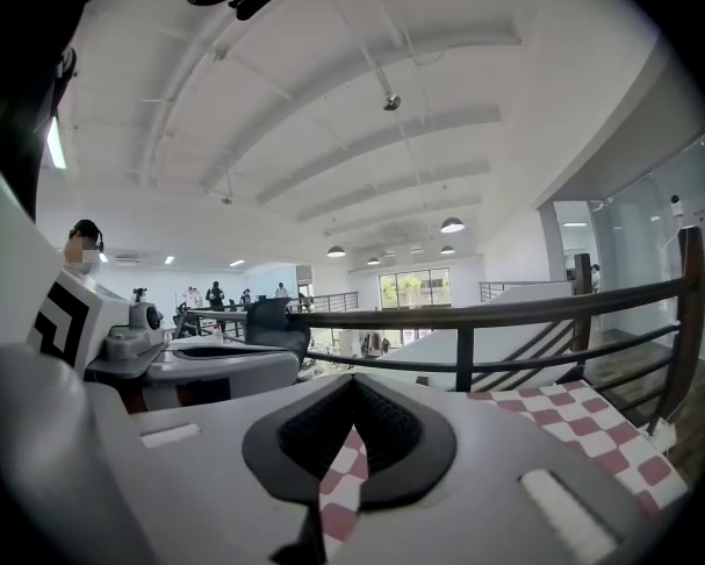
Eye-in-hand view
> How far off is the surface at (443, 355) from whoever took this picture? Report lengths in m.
1.651 metres
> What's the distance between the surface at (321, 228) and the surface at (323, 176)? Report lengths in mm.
2113 millimetres
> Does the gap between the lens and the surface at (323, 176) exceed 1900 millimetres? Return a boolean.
true
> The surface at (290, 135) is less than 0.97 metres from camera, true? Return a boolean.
false
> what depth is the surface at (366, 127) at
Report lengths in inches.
94.0 inches
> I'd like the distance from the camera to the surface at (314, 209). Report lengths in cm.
481.7 centimetres
